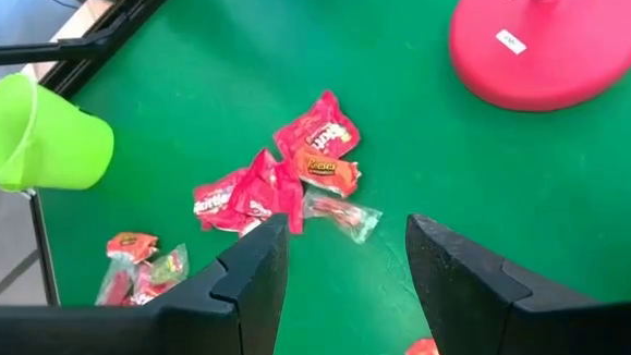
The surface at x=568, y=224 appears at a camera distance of 263 mm.
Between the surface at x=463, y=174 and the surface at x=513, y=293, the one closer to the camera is the surface at x=513, y=293.
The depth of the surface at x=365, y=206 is 335 mm.
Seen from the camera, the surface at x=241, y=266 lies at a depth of 72 mm.
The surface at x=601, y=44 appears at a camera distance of 258 mm.
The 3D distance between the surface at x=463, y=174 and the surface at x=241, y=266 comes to 275 mm.
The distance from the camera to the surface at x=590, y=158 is 268 mm.
